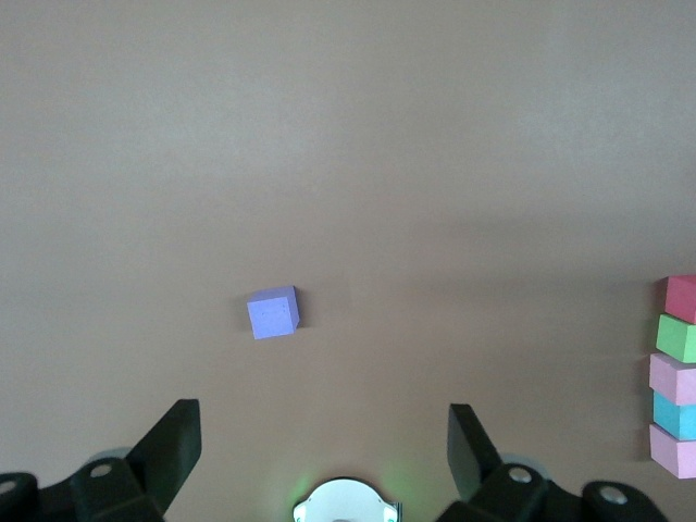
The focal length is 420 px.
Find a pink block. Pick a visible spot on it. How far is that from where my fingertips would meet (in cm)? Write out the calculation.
Where the fingertips would meet: pixel (324, 425), depth ≈ 16.4 cm
Pink block: pixel (680, 305), depth ≈ 63.7 cm
Forward = object depth - fingertip depth = 63.7 - 16.4 = 47.3 cm
Right of the fingertips ≈ 51.2 cm
Down from the fingertips ≈ -0.2 cm
Total distance = √(forward² + right² + down²) = √(47.3² + 51.2² + (-0.2)²) = 69.7 cm
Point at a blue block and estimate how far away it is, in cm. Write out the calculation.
Location: (272, 307)
Opposite edges: (251, 316), (297, 308)
Apparent size = √((297 - 251)² + (316 - 308)²) = 47 px
True size ≈ 6.9 cm
Distance = focal length · true size / apparent size = 420 · 6.9 / 47 = 61.7 cm
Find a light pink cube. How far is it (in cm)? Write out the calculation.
Location: (672, 377)
Opposite edges: (672, 358), (672, 401)
Apparent size = 401 - 358 = 43 px
True size ≈ 6.6 cm
Distance = focal length · true size / apparent size = 420 · 6.6 / 43 = 64.5 cm
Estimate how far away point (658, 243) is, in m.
0.642
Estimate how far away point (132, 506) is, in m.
0.085
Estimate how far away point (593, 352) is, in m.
0.687
